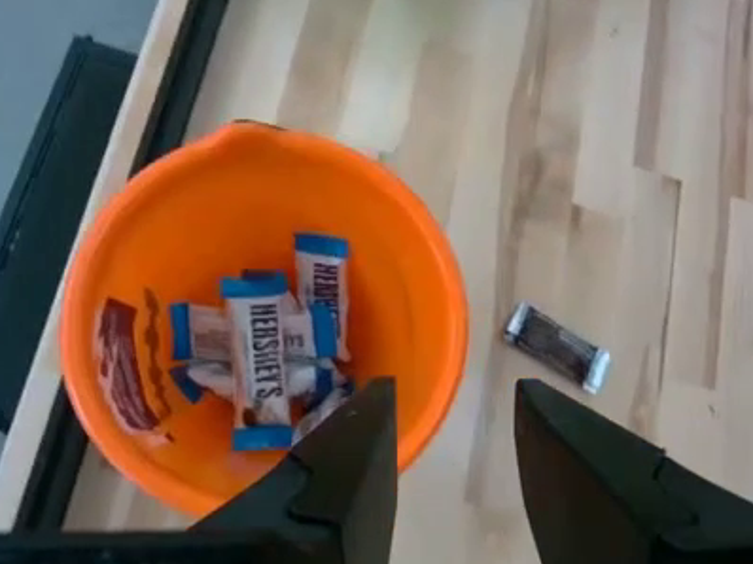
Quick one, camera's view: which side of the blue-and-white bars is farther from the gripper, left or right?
left
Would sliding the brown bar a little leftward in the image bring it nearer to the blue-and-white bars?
yes
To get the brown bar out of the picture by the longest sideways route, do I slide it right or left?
left
